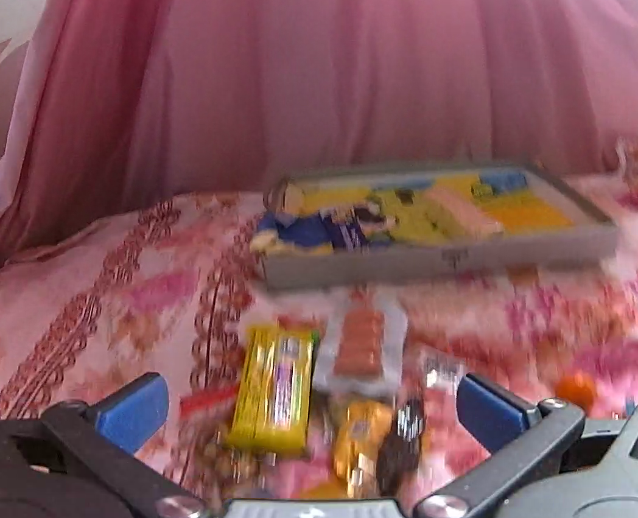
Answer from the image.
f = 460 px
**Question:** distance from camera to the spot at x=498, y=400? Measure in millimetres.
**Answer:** 108

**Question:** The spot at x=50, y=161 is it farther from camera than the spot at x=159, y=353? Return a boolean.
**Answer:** true

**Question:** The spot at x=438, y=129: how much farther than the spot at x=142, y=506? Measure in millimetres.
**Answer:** 661

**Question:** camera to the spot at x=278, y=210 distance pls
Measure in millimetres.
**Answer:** 526

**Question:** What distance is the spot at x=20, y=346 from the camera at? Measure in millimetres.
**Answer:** 377

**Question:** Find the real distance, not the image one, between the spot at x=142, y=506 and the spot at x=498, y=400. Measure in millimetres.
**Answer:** 90

